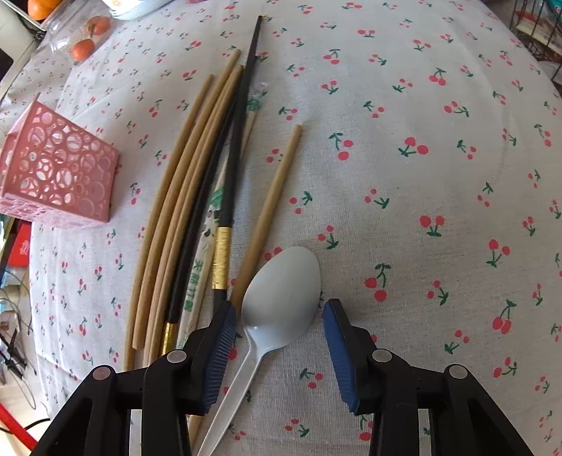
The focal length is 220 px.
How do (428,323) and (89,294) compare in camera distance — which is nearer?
(428,323)

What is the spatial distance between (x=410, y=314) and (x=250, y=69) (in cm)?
18.9

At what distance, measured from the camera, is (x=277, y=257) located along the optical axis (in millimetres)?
130

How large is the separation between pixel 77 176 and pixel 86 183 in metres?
0.01

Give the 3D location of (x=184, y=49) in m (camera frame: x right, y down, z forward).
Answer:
(-0.096, -0.182, 0.192)

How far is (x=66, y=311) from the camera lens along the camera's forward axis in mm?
180

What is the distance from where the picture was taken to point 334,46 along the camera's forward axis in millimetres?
151

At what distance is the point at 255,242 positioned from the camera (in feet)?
0.45

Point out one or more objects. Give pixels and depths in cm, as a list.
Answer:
- white plastic spoon (281, 291): 12.0 cm

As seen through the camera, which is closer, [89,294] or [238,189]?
[238,189]

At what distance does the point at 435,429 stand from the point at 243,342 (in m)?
0.11

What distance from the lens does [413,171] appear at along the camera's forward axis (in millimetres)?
125

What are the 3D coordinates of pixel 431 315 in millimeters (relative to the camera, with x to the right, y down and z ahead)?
(74, 40, 110)

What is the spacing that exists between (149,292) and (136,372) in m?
0.09

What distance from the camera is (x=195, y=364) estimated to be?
7.3 cm

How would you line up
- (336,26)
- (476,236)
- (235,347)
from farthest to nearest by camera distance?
(336,26) → (235,347) → (476,236)

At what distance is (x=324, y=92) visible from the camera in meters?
0.15

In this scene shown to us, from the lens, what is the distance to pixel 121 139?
0.19 metres
